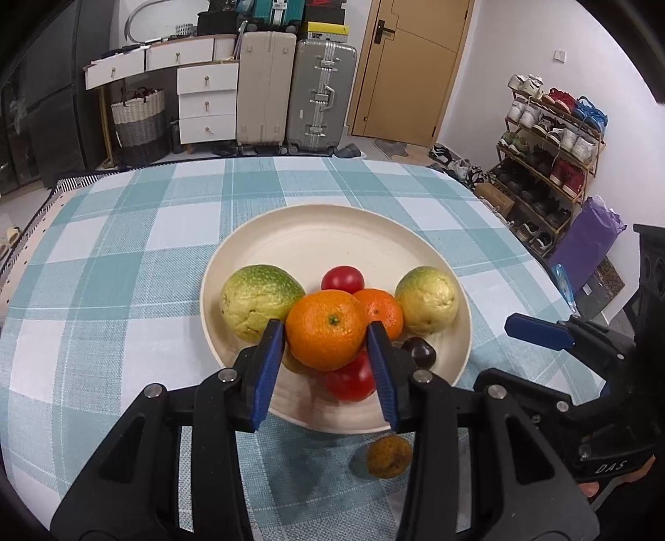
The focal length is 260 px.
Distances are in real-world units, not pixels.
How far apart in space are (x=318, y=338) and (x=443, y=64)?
260.1 cm

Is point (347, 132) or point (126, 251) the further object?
point (347, 132)

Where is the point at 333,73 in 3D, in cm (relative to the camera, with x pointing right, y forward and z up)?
(4.4, 119.3, 108.6)

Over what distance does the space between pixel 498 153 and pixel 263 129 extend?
1716 mm

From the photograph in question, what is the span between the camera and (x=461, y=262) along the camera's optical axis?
29.1 cm

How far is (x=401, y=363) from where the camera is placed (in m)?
0.086

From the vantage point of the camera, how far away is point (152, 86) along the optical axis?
1.098 m

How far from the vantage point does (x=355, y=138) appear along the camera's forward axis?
2.047m

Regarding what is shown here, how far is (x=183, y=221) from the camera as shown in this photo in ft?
0.863

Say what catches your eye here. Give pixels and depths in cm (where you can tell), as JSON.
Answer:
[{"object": "small brown fruit", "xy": [389, 456], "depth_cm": 11.4}, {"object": "shoe rack", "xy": [548, 137]}, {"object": "cream plate", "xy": [333, 232], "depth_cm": 27.0}, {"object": "teal-and-white checked cloth", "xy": [124, 249], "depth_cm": 21.7}, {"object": "dark plum", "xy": [419, 352], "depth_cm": 16.7}]

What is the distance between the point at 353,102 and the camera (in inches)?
72.45

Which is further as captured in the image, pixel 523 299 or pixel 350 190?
pixel 350 190

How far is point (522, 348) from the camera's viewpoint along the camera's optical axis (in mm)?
208

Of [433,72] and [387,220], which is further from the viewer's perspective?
[433,72]

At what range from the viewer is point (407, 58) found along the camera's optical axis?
157.6 cm

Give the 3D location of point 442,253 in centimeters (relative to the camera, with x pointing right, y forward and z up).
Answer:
(14.5, 29.6, 1.0)

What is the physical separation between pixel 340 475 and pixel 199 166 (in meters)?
0.431

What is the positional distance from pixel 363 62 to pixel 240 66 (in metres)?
1.048
